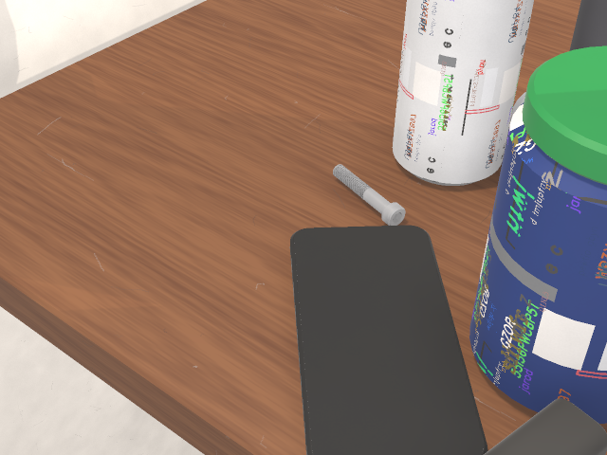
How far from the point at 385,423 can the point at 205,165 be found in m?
0.214

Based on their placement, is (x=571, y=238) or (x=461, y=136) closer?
(x=571, y=238)

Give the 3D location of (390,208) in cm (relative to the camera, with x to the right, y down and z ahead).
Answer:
(4.6, -1.0, 46.6)

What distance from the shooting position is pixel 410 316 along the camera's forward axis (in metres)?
0.408

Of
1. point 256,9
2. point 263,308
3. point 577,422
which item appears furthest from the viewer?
point 256,9

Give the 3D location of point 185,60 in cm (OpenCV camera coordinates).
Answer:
(-8.3, -11.8, 61.2)

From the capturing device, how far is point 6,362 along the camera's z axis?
0.724 meters

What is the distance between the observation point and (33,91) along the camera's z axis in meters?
0.575

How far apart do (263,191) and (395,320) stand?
127 millimetres

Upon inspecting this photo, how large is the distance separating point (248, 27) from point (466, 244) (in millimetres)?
279

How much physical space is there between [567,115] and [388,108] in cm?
26.7

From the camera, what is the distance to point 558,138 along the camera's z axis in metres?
0.301

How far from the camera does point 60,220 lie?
0.472 metres

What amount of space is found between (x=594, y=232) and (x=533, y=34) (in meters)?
0.382

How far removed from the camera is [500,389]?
14.85 inches

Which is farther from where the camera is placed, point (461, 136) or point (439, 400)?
point (461, 136)

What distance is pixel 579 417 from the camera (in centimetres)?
33.4

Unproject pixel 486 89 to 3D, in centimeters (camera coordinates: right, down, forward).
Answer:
(9.6, -7.2, 45.6)

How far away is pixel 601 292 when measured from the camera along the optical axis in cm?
31.9

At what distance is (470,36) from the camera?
0.436 metres

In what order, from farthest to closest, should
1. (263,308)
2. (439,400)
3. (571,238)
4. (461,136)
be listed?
(461,136), (263,308), (439,400), (571,238)

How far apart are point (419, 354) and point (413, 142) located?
0.144 meters

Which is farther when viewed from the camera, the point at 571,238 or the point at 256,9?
the point at 256,9
